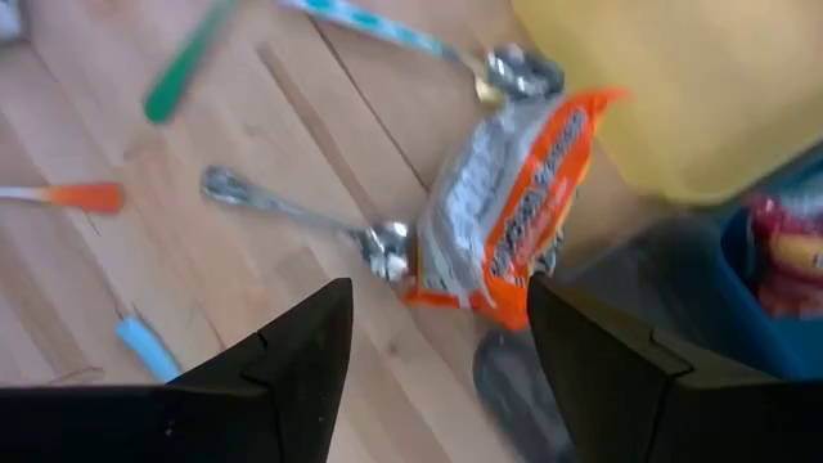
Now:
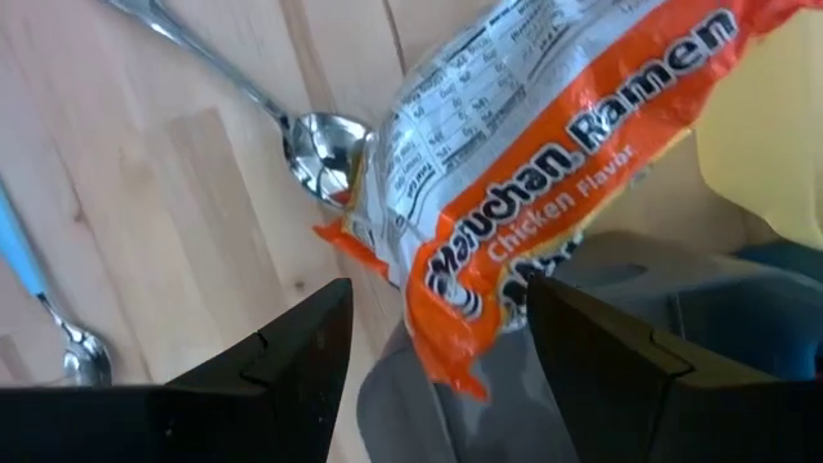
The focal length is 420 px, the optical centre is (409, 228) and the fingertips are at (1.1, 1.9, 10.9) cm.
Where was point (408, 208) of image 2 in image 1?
[468, 245]
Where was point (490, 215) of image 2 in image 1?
[510, 238]
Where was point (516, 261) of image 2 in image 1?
[534, 256]
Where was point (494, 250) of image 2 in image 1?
[520, 255]
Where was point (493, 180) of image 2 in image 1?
[508, 217]
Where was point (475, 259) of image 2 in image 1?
[511, 262]
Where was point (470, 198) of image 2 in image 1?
[496, 231]
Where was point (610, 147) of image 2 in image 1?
[556, 180]
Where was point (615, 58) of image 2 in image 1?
[541, 141]
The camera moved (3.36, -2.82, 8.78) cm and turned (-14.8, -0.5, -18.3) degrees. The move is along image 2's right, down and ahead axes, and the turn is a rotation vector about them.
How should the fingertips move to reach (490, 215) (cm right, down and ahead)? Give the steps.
Same point in image 1: (510, 238)
Lens distortion: small
With the camera's turn undone = (510, 238) rotated by (14.8, 0.5, 18.3) degrees = (525, 162)
Disparity in y = 162 - 215 = -53 px
Pixels from centre = 162 - 228 = -66 px
Depth = (focal length * move down - pixels from centre * move ahead) / disparity = (420 * (-2.82) - (-66) * 8.78) / (-53) = (-1184.4 - (-579.48)) / (-53) = -604.92 / (-53) = 11.4 cm
Right of the camera = (x - centre x) * depth / focal length = (490 - 409) * 11.4 / 420 = 2.2 cm
Down from the camera = (y - centre y) * depth / focal length = (215 - 228) * 11.4 / 420 = -0.4 cm
From the fingertips = (right, down, depth) - fingertips = (2.2, -0.4, 11.4) - (1.1, 1.9, 10.9) = (1.1, -2.3, 0.5) cm
Between the fingers? no
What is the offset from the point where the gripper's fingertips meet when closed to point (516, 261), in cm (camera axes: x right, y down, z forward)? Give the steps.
Same point in image 1: (534, 256)
Lens distortion: small
With the camera's turn undone = (534, 256) rotated by (14.8, 0.5, 18.3) degrees = (541, 187)
Disparity in y = 187 - 261 = -74 px
Pixels from centre = 187 - 228 = -41 px
Depth = (focal length * move down - pixels from centre * move ahead) / disparity = (420 * (-2.82) - (-41) * 8.78) / (-74) = (-1184.4 - (-359.98)) / (-74) = -824.42 / (-74) = 11.1 cm
Right of the camera = (x - centre x) * depth / focal length = (516 - 409) * 11.1 / 420 = 2.8 cm
Down from the camera = (y - centre y) * depth / focal length = (261 - 228) * 11.1 / 420 = 0.9 cm
From the fingertips = (right, down, depth) - fingertips = (2.8, 0.9, 11.1) - (1.1, 1.9, 10.9) = (1.7, -1.0, 0.2) cm
Between the fingers? maybe
